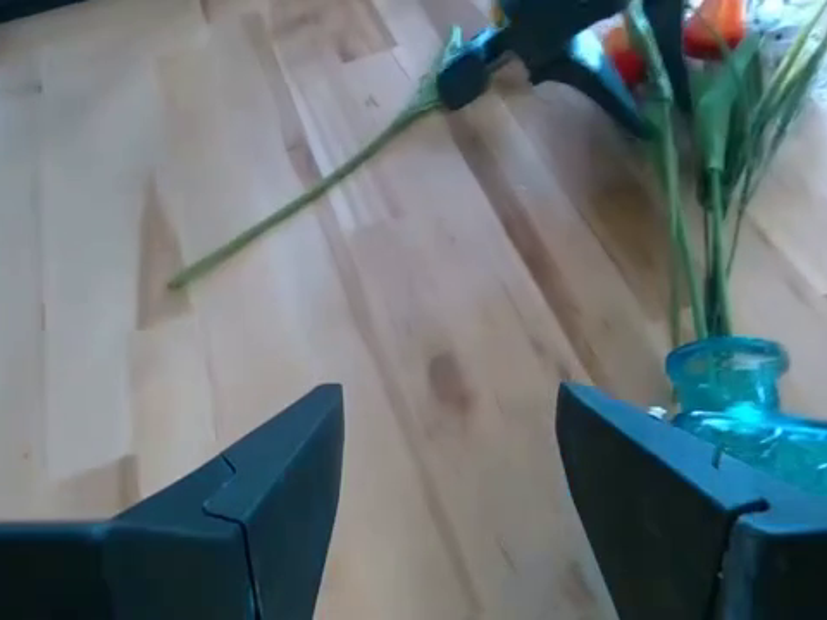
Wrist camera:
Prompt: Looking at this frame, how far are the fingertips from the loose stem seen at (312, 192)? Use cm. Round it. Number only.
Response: 27

